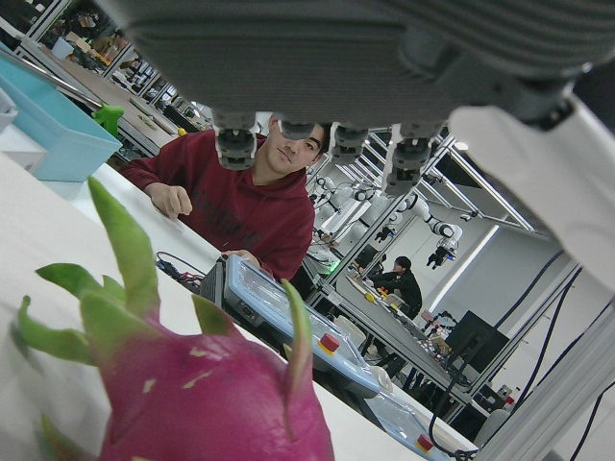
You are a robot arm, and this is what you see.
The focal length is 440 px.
> The spot at column 156, row 417 vs the spot at column 505, row 51: how much deeper into the scene is the first? Answer in a sentence.
The depth gap between the spot at column 505, row 51 and the farther spot at column 156, row 417 is 9.8 centimetres.
> Of the spot at column 53, row 361 and the spot at column 285, row 219, which one is farther from the camera? Answer in a sentence.
Ranking the spot at column 285, row 219 and the spot at column 53, row 361 by depth, the farther comes out as the spot at column 285, row 219.
> Estimate the real-world distance between the spot at column 53, row 361 and the spot at column 578, row 225. Answer in a sentence.
The actual distance between the spot at column 53, row 361 and the spot at column 578, row 225 is close to 27.7 centimetres.
> What is the direct line distance between the spot at column 156, row 417 and the spot at column 177, row 356? Answer in a sentence.
distance from the spot at column 156, row 417 to the spot at column 177, row 356 is roughly 2.6 centimetres
> The spot at column 306, row 208 from the spot at column 285, row 219, distance? Answer in a sentence.
The segment joining the spot at column 306, row 208 and the spot at column 285, row 219 has a length of 8.5 centimetres.
